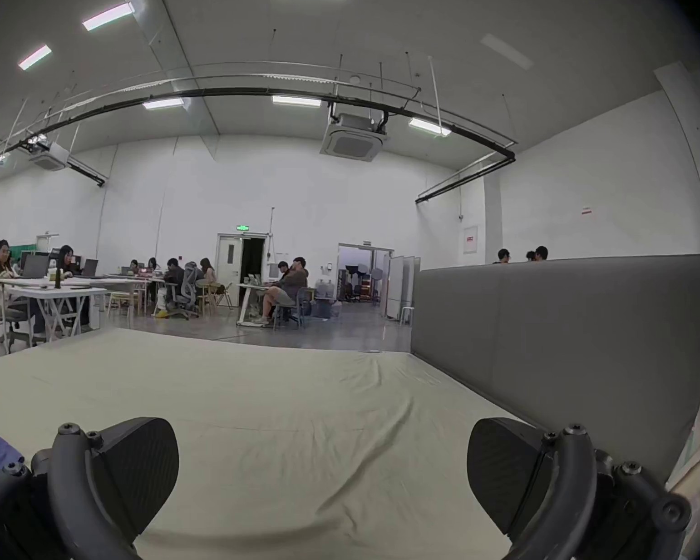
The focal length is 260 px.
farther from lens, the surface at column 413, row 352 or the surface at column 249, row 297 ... The surface at column 249, row 297
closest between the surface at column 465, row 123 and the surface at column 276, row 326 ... The surface at column 276, row 326
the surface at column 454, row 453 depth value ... 0.50 metres
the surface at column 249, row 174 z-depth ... 6.83 metres
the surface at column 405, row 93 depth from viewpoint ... 4.84 metres
